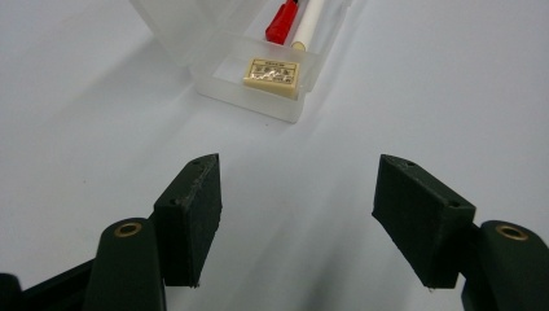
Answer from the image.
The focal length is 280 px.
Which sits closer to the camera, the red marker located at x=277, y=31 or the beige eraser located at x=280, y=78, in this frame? The beige eraser.
